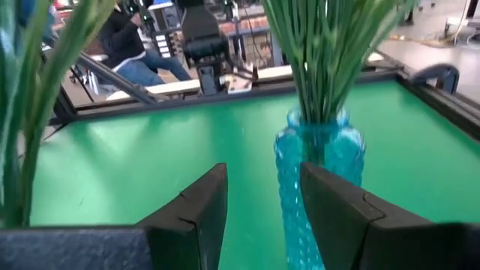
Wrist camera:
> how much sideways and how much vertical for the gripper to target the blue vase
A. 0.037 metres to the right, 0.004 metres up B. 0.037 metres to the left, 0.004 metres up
A
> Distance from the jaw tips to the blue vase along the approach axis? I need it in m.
0.024 metres
